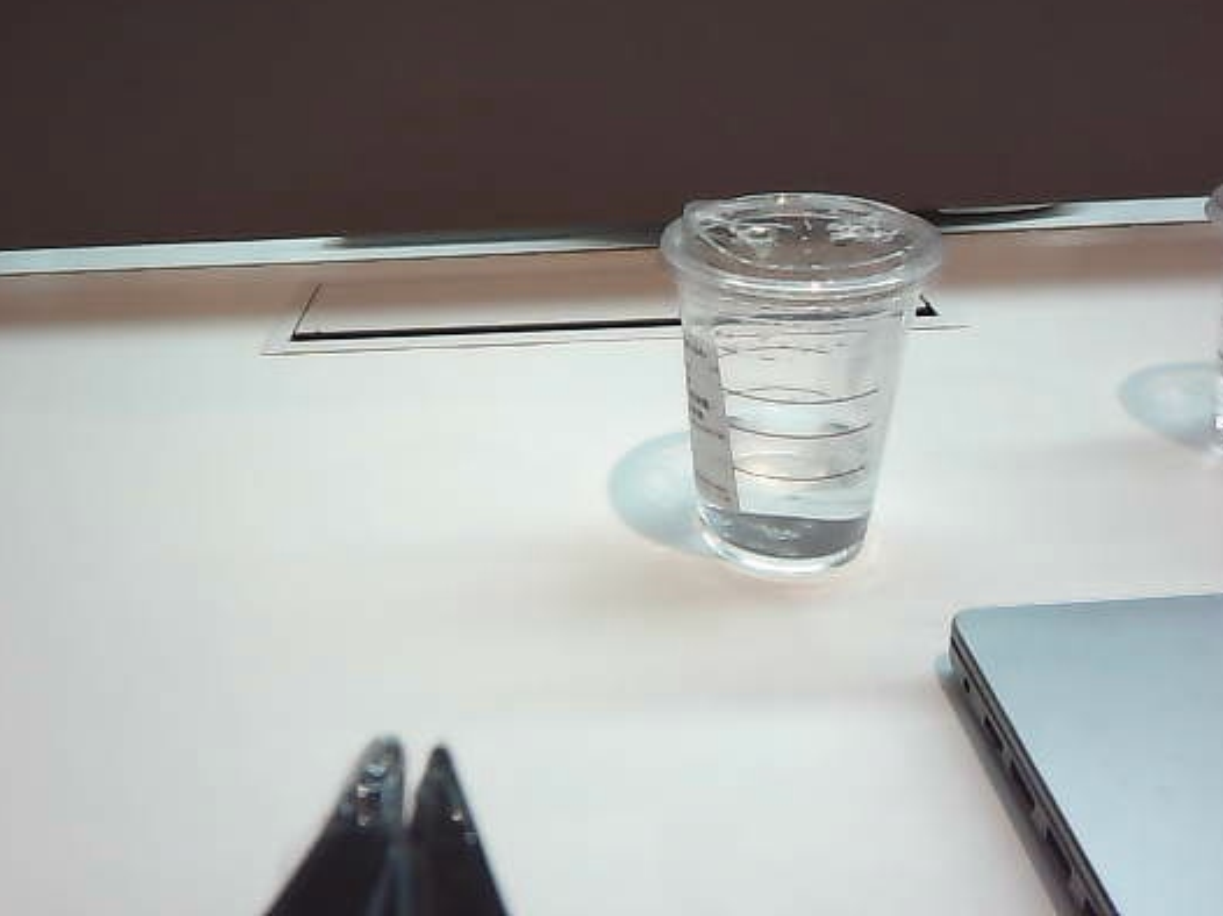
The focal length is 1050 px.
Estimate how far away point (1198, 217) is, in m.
0.73
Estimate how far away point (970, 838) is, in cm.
29.1
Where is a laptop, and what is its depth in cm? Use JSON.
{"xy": [1124, 733], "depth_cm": 29.1}
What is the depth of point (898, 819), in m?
0.30
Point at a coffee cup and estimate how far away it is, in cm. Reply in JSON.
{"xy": [798, 384], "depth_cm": 35.9}
